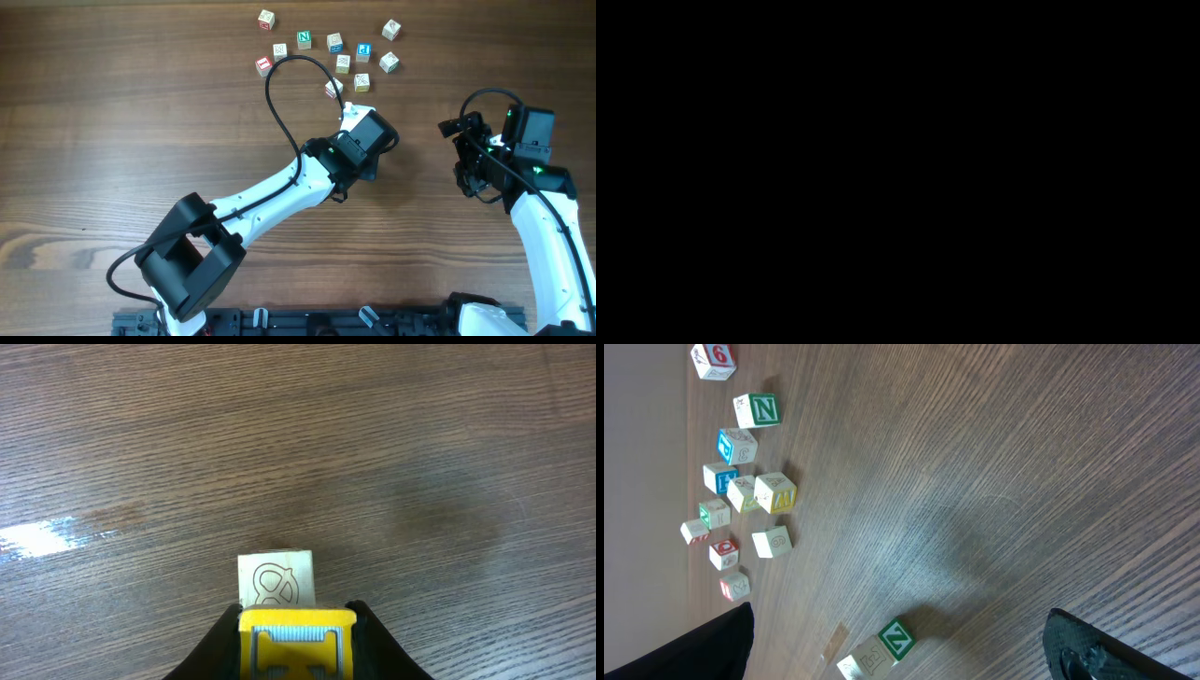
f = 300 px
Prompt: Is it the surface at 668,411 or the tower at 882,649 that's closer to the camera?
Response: It's the tower at 882,649.

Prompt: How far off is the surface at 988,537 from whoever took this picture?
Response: The surface at 988,537 sits about 0.208 m away.

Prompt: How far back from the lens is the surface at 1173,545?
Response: Around 0.150 m.

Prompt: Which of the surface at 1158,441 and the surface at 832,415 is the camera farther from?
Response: It's the surface at 832,415.

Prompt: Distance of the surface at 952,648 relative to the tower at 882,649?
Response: 0.059 m or so.

